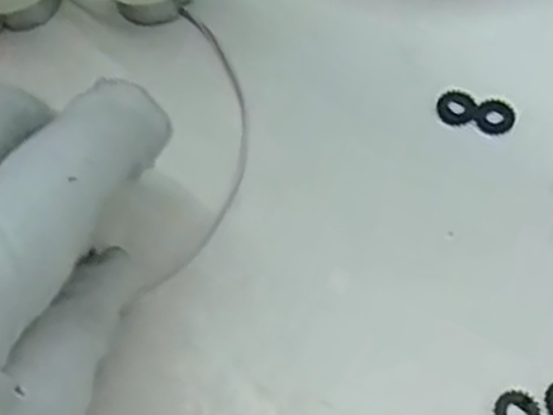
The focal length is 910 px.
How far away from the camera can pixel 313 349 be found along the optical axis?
0.730 feet

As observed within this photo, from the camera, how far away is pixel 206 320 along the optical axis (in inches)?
8.84

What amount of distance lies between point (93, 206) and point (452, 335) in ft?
0.31

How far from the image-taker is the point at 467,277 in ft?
0.76

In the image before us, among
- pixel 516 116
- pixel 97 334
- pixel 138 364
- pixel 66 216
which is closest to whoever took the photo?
pixel 66 216

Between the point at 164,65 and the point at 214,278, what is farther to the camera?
the point at 164,65

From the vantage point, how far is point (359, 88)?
25.7cm

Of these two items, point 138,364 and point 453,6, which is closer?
point 138,364

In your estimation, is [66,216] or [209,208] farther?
[209,208]

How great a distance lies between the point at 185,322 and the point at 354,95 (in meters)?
0.08

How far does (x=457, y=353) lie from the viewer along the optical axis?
22.2 cm

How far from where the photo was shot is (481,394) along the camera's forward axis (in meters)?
0.22

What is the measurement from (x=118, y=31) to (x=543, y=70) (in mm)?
123

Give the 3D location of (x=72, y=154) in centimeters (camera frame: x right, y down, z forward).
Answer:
(-4.1, -1.1, 18.2)

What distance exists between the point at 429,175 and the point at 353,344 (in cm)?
5.2

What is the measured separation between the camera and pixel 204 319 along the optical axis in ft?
0.74

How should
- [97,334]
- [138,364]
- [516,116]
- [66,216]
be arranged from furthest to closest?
[516,116] → [138,364] → [97,334] → [66,216]

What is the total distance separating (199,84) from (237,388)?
89mm

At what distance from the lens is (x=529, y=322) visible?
0.22m

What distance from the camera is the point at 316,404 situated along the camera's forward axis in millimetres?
218

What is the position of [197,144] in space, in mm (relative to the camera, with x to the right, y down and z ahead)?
(-21, -17, 247)

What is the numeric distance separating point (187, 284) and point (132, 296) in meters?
0.02

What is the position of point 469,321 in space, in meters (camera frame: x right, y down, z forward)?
(0.047, 0.028, 0.225)
